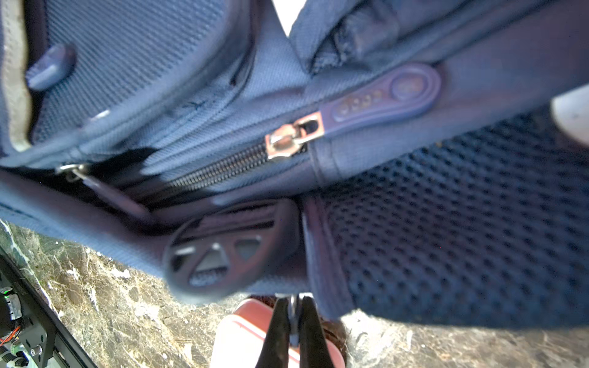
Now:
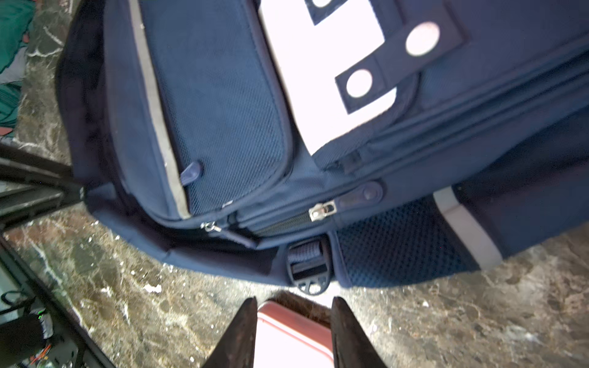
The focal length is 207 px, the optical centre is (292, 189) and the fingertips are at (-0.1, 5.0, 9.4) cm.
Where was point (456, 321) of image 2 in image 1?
[507, 345]
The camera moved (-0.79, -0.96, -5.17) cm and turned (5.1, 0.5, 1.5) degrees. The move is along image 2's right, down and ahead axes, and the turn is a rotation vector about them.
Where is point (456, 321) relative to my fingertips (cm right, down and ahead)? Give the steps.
Match in image 1: (507, 345)
Lens distortion: small
Without the rotation = (507, 345) rotated by (-5.1, -0.5, -1.5) degrees = (524, 368)
Shift in x = 524 - 456 = 68 px
Pixels from centre = 524 - 292 = 232 px
Depth = (focal length · move right - pixels from centre · move ahead) / shift = (207 · (-0.79) - 232 · (-5.17)) / 68 = (-163.53 - (-1199.44)) / 68 = 1035.91 / 68 = 15.2 cm
Right of the camera ≈ 12.2 cm
Down from the camera ≈ 9.1 cm
Offset = (right, down, depth) - fingertips = (12.2, 9.1, 15.2) - (-0.1, 5.0, 9.4) = (12.3, 4.1, 5.8) cm
Would the fingertips close on that exact spot? no
